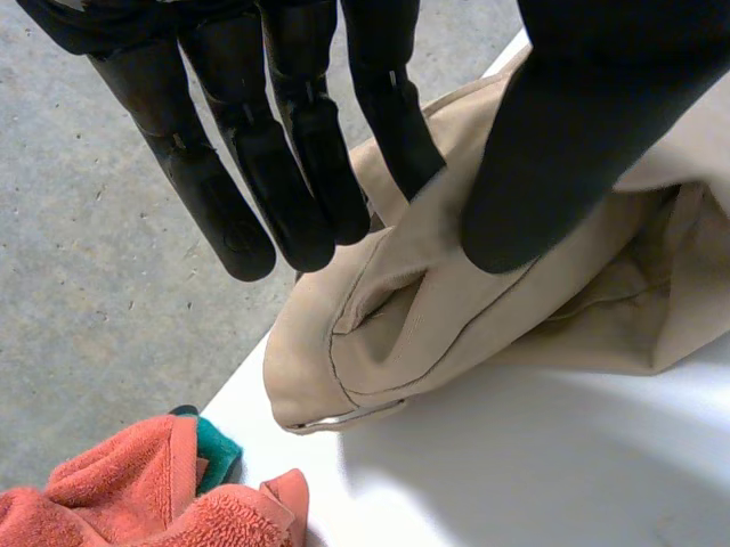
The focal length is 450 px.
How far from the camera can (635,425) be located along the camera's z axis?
152 mm

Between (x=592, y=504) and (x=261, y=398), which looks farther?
(x=261, y=398)

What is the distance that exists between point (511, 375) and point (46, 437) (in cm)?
54.3

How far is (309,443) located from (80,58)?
50.0cm

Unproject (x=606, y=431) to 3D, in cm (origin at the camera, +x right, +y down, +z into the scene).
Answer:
(8.5, 5.5, 15.7)

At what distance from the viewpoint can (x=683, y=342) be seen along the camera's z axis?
156 mm

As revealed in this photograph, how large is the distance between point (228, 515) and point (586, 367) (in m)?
0.155

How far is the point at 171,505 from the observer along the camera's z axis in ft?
0.875

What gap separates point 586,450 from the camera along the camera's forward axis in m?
0.157

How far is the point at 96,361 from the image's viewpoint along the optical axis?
0.523m

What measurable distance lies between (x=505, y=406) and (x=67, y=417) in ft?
1.726

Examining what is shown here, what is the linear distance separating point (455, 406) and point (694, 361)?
0.339 feet

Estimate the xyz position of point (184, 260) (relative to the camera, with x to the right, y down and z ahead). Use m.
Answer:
(-0.226, -0.021, 0.555)

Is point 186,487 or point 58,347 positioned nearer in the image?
point 186,487

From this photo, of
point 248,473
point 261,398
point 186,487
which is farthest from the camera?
point 261,398

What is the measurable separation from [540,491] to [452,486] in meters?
0.042

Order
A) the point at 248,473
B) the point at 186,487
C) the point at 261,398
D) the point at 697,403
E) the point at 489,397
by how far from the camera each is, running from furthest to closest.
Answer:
the point at 261,398 > the point at 248,473 > the point at 186,487 > the point at 489,397 > the point at 697,403

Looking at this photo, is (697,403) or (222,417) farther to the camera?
(222,417)

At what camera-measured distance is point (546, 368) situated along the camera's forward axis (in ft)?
0.651

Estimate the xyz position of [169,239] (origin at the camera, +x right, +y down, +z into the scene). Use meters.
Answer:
(-0.241, -0.046, 0.548)

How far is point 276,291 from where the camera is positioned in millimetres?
603

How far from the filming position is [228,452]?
0.348 meters

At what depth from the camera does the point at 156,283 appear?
544 millimetres
